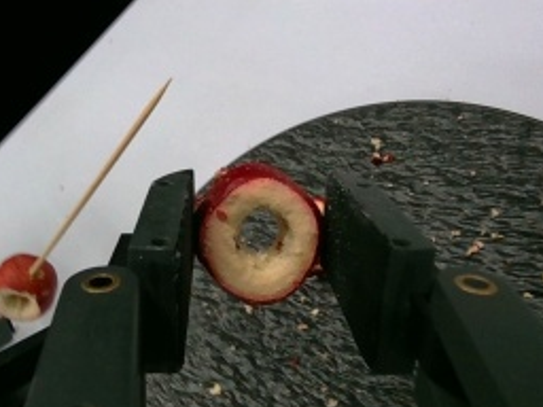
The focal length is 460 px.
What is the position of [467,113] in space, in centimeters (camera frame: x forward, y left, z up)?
(19.2, -7.8, 3.6)

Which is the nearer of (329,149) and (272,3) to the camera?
(329,149)

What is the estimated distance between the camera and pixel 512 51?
227 mm

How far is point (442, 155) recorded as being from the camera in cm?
19.3

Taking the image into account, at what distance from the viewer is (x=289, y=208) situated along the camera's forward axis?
103 millimetres

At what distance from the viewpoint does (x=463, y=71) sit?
9.19 inches

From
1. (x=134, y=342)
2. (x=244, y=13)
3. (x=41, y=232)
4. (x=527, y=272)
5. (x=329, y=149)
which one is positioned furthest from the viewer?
(x=244, y=13)

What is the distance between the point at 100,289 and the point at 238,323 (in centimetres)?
13.7

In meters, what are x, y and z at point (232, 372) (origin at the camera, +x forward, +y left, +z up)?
(0.188, 0.016, -0.068)

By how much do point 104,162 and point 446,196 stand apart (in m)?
0.247

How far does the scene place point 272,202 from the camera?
0.103 metres

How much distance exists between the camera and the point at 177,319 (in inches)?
2.97

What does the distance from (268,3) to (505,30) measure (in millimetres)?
183

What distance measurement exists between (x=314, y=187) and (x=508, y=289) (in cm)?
14.6

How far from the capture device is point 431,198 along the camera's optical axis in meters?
0.189

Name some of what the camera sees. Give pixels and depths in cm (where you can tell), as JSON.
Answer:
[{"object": "black round plate", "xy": [514, 206], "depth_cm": 17.2}, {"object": "skewer", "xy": [107, 170]}]

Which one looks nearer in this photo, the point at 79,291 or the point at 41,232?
the point at 79,291

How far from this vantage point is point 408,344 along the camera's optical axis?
0.080 meters
